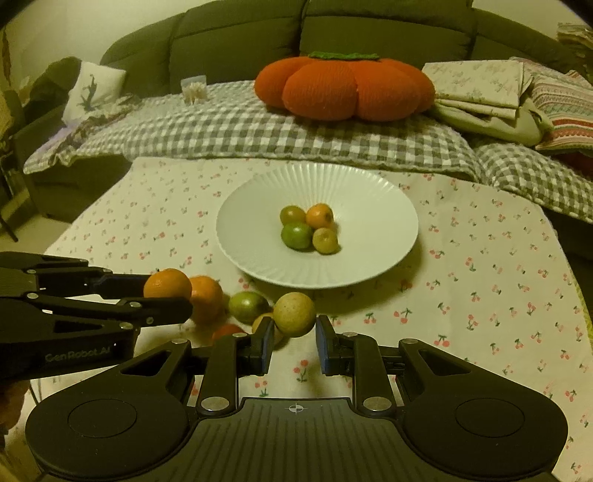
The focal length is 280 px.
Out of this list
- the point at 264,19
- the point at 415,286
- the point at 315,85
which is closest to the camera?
the point at 415,286

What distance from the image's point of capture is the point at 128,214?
14.92 inches

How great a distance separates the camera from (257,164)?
446 millimetres

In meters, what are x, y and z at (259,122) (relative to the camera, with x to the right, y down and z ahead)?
(-0.068, -0.244, 0.462)

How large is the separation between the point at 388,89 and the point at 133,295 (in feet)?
1.46

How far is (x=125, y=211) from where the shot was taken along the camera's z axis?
0.39 metres

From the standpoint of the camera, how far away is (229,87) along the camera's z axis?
2.497 ft

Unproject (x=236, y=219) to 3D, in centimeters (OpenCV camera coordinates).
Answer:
(-6.7, -4.0, 29.5)

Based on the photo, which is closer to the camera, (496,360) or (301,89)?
(496,360)

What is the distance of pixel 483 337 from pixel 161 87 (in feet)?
4.37

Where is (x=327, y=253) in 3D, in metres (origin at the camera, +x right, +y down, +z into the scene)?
(0.030, -0.003, 0.281)

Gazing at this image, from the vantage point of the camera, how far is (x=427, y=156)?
38.9cm

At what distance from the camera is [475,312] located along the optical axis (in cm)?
22.3

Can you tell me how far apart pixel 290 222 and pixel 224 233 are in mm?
74

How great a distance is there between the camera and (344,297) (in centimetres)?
24.9

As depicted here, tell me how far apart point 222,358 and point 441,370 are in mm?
68

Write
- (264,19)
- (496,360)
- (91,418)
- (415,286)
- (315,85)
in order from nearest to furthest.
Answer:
(91,418) < (496,360) < (415,286) < (315,85) < (264,19)

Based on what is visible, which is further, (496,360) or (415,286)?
(415,286)

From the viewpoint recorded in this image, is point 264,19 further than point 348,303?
Yes

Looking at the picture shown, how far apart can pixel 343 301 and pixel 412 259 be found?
0.310 ft

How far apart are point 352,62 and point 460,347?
18.71 inches

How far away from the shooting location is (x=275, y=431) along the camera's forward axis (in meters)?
0.05

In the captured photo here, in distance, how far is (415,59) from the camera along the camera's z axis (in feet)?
2.13
